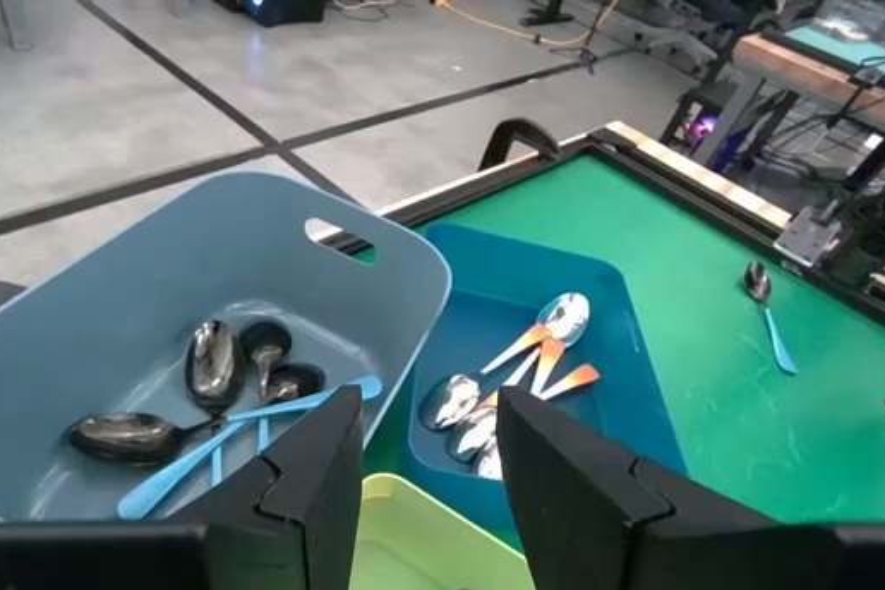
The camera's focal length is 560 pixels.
If this photo were mirrored side-to-side, on which side of centre would the light blue bin near (71, 357) be: left or right?
right
For a person facing the camera, which one is on their right, the silver spoon near (451, 397) or the shiny spoon near (264, 337)?
the shiny spoon
Does dragging the light blue bin near (71, 357) leftward take it away from the middle of the image?
yes
If a crop box centered on the silver spoon near (451, 397) were slid until it was centered on the shiny spoon near (264, 337), would it slide left or right?
left
